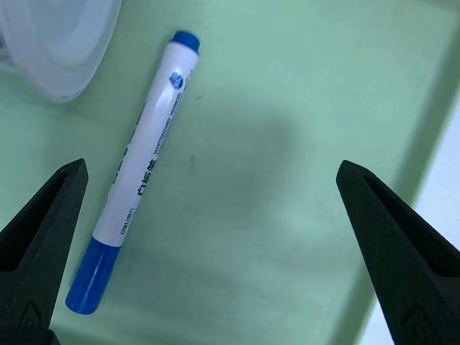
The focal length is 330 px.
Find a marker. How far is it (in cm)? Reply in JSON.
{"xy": [139, 163], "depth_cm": 16.3}
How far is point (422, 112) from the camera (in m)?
0.177
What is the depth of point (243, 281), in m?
0.182
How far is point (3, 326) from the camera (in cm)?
6.6
